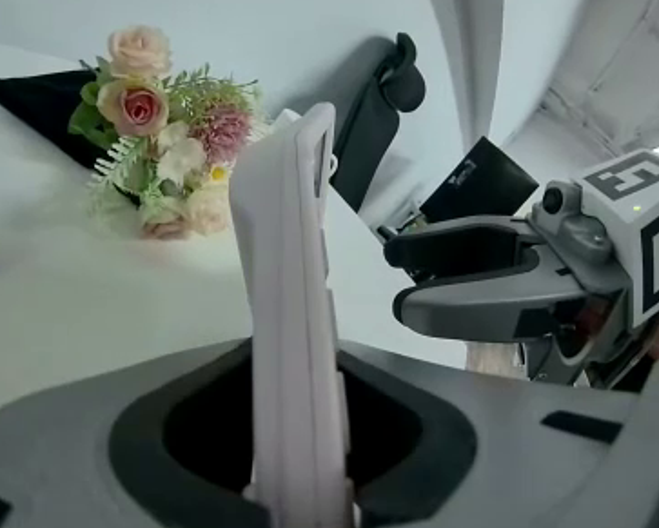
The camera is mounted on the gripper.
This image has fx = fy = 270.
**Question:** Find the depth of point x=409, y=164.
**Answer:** 181.6 centimetres

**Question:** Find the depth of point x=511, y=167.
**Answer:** 113.5 centimetres

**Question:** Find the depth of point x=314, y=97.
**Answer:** 65.6 centimetres

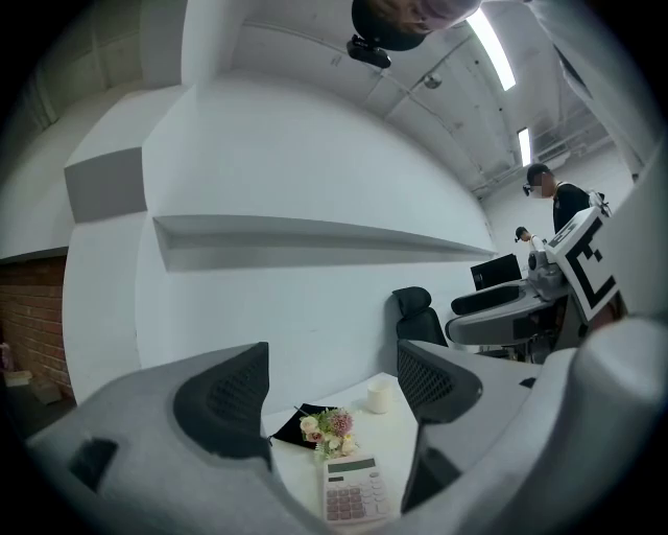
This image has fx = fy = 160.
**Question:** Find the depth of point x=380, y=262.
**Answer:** 96.1 centimetres

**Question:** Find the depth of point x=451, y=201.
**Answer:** 167.4 centimetres

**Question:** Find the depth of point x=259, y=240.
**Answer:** 64.8 centimetres

